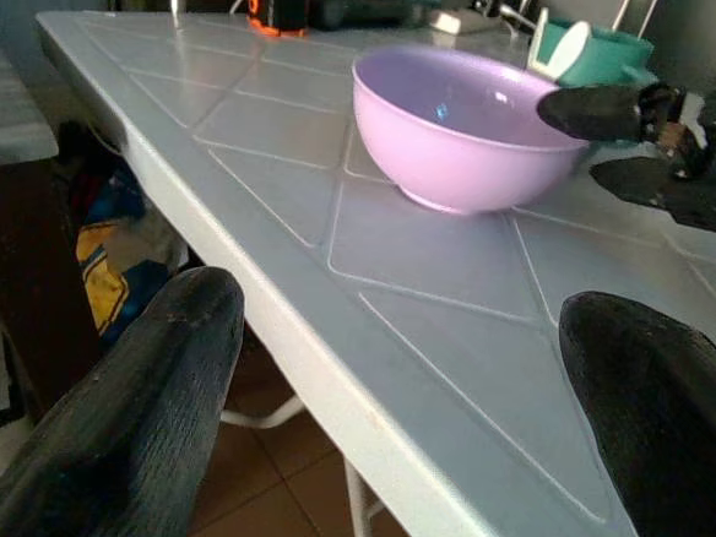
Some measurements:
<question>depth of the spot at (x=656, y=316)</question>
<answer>80mm</answer>
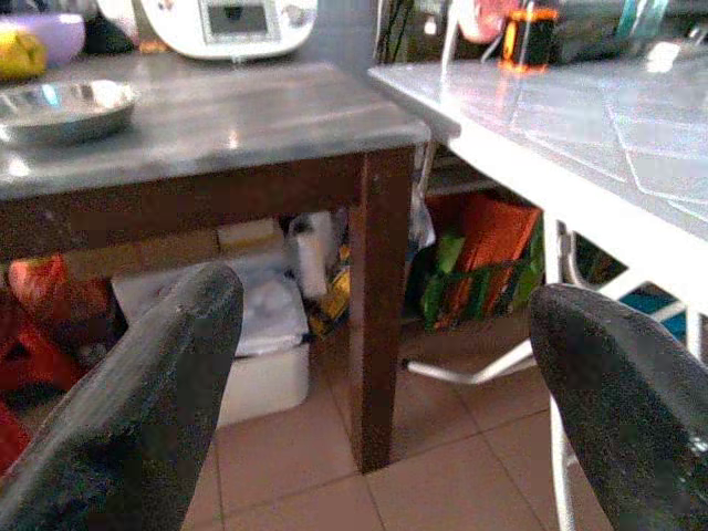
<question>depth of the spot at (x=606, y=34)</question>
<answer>806mm</answer>
